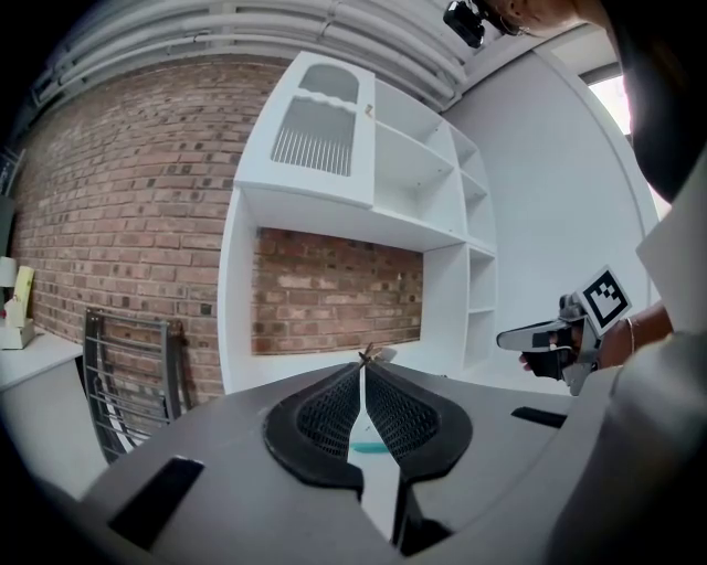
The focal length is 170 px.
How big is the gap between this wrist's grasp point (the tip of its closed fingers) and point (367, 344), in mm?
654

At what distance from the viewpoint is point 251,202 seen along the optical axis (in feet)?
1.084

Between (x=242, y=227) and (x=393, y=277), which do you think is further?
(x=393, y=277)

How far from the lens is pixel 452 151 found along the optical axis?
1.854ft

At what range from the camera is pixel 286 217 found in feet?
1.416

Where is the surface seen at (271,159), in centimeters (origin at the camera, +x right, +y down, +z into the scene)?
(-17.7, -25.1, 27.3)

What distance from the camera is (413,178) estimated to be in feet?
2.184

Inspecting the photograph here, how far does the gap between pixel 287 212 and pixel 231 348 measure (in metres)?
0.344

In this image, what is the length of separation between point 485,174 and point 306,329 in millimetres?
1156

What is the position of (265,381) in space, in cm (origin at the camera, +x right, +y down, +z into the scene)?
(-30.3, 32.5, 46.0)

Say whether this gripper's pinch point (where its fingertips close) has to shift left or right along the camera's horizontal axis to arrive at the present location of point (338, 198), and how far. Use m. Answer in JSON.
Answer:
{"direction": "left", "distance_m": 0.050}

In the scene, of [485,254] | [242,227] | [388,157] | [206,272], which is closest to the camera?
[242,227]

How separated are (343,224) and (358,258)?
247mm

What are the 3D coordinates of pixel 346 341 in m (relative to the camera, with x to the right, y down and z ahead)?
(-0.050, 0.250, 0.679)

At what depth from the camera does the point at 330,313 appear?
65.4 cm

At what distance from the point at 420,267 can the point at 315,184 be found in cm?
70.8

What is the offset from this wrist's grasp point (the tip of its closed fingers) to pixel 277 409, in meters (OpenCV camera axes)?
(-0.040, -0.002, -0.056)

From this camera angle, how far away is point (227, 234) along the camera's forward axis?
0.258m

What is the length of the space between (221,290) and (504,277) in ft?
3.307

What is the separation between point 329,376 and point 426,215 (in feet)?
2.598

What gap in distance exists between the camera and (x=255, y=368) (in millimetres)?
452

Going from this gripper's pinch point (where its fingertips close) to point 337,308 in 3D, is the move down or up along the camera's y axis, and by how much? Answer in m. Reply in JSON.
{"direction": "down", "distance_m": 0.053}

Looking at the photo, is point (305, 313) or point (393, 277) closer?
point (305, 313)

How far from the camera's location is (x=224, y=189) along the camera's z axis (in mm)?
483

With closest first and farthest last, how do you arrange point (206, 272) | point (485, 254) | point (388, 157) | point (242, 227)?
point (242, 227) < point (206, 272) < point (388, 157) < point (485, 254)

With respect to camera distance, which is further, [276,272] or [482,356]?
[482,356]

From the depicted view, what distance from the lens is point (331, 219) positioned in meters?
0.438
